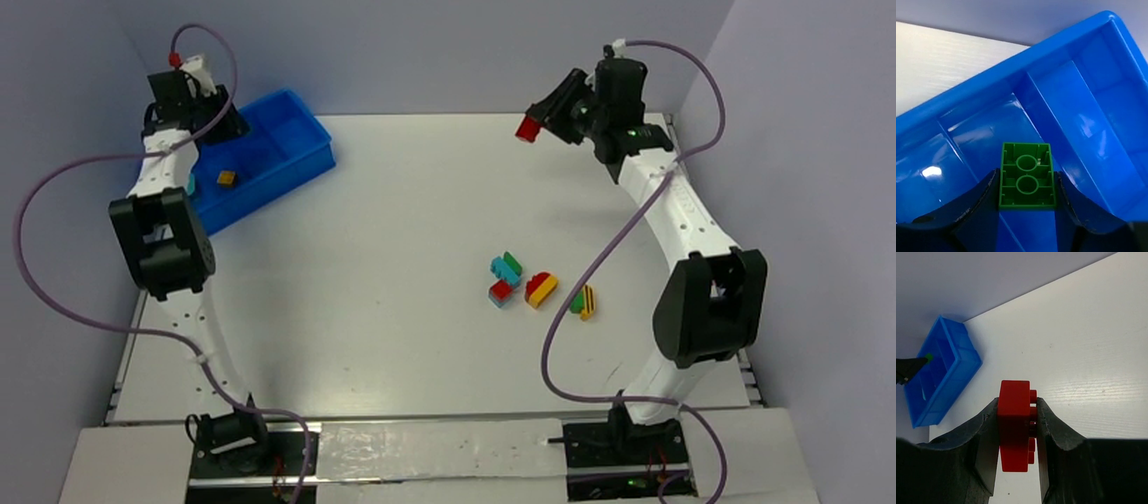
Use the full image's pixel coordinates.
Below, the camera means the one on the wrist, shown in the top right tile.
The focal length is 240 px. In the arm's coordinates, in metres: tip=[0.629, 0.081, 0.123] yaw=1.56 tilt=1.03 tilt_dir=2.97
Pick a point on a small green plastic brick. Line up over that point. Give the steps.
Small green plastic brick: at (1025, 173)
Spot straight below the gripper: (1028, 175)
Error right in the image ≈ -0.004 m
Error up in the image ≈ 0.002 m
Image right, in the arm's axes = (cos(yaw), sin(yaw)) = (cos(1.56), sin(1.56)) = (0.011, 1.000)
Image up, in the arm's axes = (-sin(yaw), cos(yaw)) = (-1.000, 0.011)
Move = error right * image right + error up * image up = -0.004 * (0.011, 1.000) + 0.002 * (-1.000, 0.011) = (-0.002, -0.004) m
Target = tip + move = (0.629, 0.081) + (-0.002, -0.004) = (0.627, 0.077) m
Distance to move = sqrt((-0.002)^2 + (-0.004)^2) = 0.004 m
Lined up already (within 0.02 m)? 0.004 < 0.02, so yes
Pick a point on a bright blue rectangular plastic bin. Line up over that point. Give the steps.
Bright blue rectangular plastic bin: at (1105, 103)
Spot straight below the gripper: (1028, 175)
Error right in the image ≈ 0.106 m
Error up in the image ≈ 0.082 m
Image right, in the arm's axes = (cos(yaw), sin(yaw)) = (cos(1.56), sin(1.56)) = (0.011, 1.000)
Image up, in the arm's axes = (-sin(yaw), cos(yaw)) = (-1.000, 0.011)
Move = error right * image right + error up * image up = 0.106 * (0.011, 1.000) + 0.082 * (-1.000, 0.011) = (-0.081, 0.107) m
Target = tip + move = (0.629, 0.081) + (-0.081, 0.107) = (0.548, 0.188) m
Distance to move = sqrt((-0.081)^2 + 0.107^2) = 0.134 m
Lined up already (within 0.02 m)? 0.134 >= 0.02, so no
